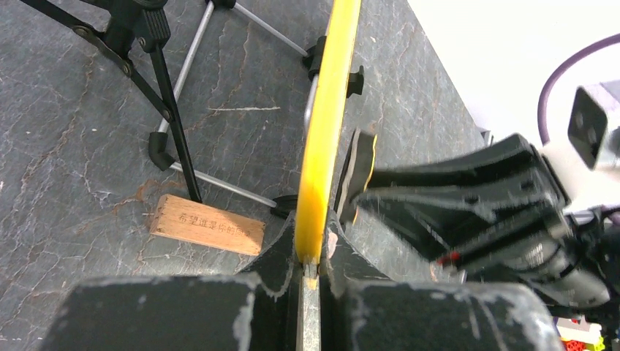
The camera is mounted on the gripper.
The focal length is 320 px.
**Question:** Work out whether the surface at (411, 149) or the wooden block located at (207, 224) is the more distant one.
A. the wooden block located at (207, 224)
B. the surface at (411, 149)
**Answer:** B.

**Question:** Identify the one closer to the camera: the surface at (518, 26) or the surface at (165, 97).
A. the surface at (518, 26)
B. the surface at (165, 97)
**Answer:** B.

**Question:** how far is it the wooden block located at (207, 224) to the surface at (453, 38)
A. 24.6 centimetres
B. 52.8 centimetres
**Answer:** B.

